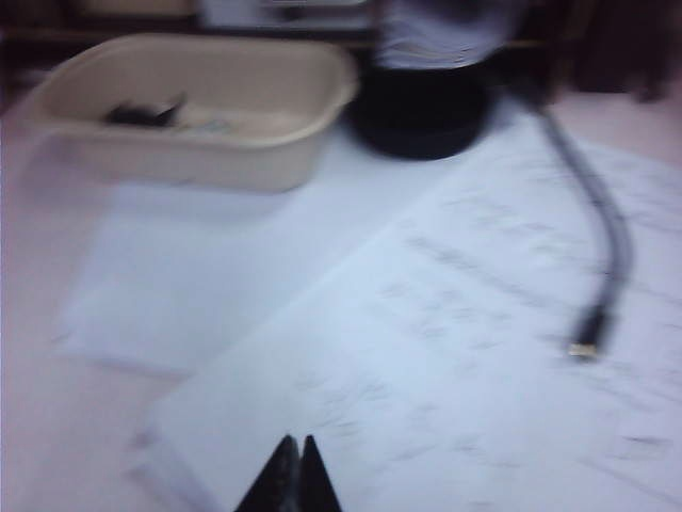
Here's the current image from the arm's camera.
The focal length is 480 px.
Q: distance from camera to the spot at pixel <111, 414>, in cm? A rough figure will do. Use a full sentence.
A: The spot at pixel <111, 414> lies at roughly 20 centimeters from the camera.
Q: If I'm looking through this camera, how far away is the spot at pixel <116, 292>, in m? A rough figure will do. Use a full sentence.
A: In camera coordinates, the spot at pixel <116, 292> has a depth of 0.25 meters.
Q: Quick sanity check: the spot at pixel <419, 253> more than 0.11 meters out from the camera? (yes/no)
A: Yes.
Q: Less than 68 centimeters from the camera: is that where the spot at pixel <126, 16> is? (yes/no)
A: Yes.
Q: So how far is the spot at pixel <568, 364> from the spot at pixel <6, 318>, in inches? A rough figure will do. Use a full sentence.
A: Going straight from the spot at pixel <568, 364> to the spot at pixel <6, 318> covers 10 inches.
